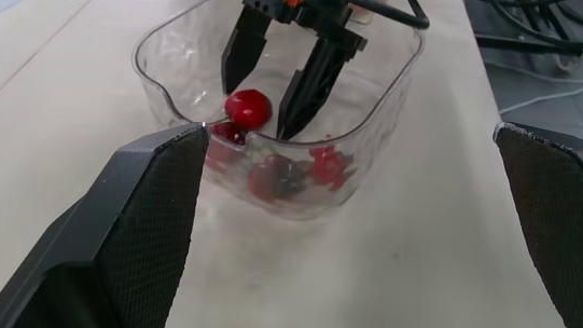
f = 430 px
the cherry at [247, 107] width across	1.1 inches.
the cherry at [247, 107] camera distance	11.1 inches.
